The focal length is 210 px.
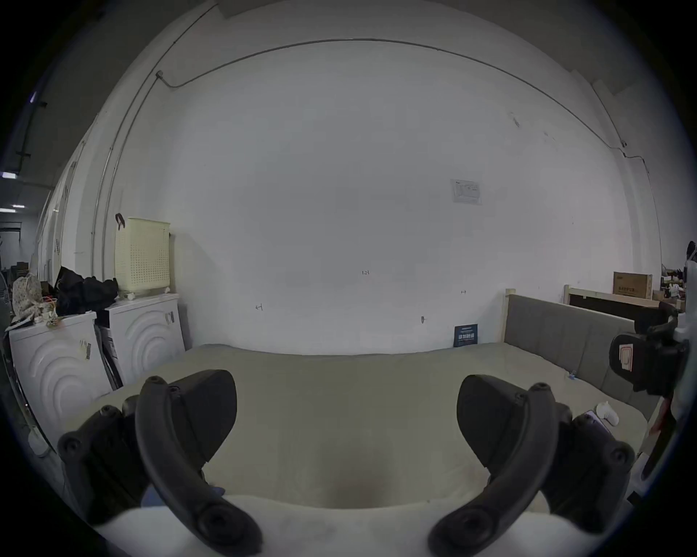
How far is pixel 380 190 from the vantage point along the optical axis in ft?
3.583

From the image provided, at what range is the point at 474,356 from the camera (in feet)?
3.085

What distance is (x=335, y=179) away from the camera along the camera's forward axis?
1.098 meters

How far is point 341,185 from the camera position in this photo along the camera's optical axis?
109.9 cm

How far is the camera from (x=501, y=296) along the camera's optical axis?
110.3 centimetres

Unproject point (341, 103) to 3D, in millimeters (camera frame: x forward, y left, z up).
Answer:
(1061, 49, 1197)

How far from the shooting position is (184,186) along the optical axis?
1126 mm

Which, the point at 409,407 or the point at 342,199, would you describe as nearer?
the point at 409,407

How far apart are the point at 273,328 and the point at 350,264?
0.595 meters

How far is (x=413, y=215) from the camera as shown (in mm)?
1095

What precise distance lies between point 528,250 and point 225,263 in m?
2.045

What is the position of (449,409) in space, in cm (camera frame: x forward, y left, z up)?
(56.2, -34.4, -44.7)

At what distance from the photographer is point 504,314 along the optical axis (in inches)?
42.43

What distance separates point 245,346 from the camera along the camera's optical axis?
1177 mm

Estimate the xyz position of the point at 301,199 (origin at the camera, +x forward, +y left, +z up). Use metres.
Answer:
(1.112, 0.274, 0.464)

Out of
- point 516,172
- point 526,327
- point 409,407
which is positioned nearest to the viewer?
point 409,407

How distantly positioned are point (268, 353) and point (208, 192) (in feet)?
3.770

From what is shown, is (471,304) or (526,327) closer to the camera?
(526,327)

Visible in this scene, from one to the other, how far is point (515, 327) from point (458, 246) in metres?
0.609

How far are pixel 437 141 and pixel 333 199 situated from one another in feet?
2.586

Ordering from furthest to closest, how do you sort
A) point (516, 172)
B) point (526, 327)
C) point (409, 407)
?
point (516, 172)
point (526, 327)
point (409, 407)

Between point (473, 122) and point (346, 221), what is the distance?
4.000 feet
